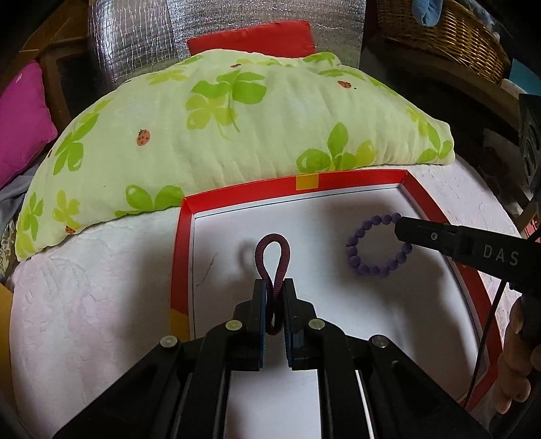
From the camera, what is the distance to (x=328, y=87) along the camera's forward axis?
206 millimetres

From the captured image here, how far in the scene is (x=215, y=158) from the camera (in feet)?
0.667

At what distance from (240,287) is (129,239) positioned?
149 millimetres

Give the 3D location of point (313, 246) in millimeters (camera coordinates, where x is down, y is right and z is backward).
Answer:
(13, 38, -179)

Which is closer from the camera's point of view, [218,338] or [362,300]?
[218,338]

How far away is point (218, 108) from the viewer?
0.197 m

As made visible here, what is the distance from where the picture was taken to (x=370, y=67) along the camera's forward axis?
570 mm

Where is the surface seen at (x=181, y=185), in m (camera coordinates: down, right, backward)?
(-0.049, -0.094, -0.203)

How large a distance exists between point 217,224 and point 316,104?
0.579 ft

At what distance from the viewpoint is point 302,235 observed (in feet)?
0.615

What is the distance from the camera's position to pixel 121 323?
0.456 ft

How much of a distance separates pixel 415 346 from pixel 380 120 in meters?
0.262

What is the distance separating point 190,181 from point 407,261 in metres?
0.233

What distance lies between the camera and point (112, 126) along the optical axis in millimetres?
174

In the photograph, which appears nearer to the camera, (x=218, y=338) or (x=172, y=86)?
(x=218, y=338)

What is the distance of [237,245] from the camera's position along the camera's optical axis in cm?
18.3

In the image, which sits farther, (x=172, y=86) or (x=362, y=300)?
(x=172, y=86)

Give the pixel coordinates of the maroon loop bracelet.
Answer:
(273, 257)

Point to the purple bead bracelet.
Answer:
[375,248]
